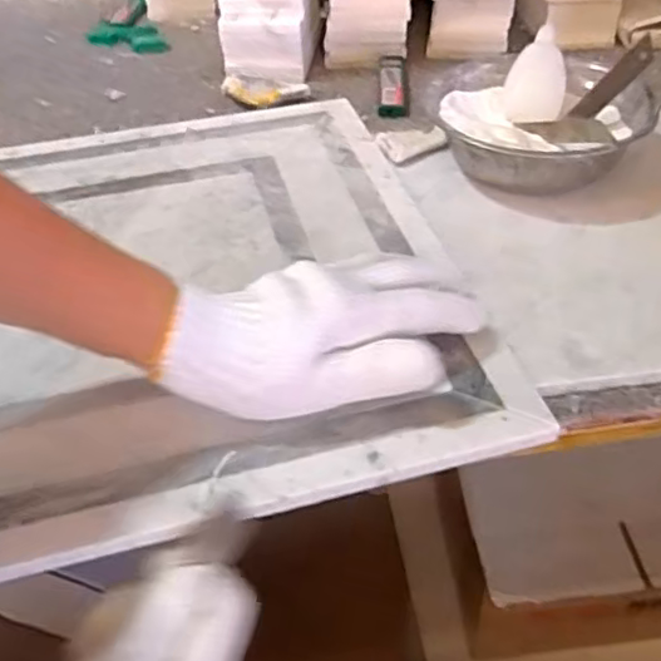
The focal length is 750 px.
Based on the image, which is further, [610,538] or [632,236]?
[610,538]

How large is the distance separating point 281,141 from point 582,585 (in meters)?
0.51

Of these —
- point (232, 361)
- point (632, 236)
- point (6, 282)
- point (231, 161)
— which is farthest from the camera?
point (231, 161)

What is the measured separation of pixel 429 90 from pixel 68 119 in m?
0.34

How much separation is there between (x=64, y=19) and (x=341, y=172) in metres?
0.50

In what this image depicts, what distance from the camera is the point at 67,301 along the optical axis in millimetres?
319

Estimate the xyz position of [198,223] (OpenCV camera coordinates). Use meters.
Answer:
(-0.089, -0.072, 0.518)

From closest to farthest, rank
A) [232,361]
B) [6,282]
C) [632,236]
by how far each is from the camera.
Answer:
1. [6,282]
2. [232,361]
3. [632,236]

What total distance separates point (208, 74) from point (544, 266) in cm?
43.9

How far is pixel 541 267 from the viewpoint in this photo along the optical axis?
1.553 feet

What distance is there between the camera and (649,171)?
55.3 centimetres

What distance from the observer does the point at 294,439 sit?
364mm

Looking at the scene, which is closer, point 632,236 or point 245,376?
point 245,376

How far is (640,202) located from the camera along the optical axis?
528 millimetres

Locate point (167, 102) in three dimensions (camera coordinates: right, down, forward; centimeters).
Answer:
(-15.3, -21.5, 72.6)

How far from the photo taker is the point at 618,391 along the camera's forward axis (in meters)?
0.40

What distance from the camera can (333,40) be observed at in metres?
0.74

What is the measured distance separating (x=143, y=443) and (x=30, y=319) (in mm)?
82

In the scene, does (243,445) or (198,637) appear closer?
(198,637)

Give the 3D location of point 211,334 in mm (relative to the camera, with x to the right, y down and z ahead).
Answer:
(-55, 2, 351)

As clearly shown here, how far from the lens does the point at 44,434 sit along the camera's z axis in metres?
0.38

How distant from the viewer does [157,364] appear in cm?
33.9

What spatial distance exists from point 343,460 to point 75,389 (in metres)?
0.15
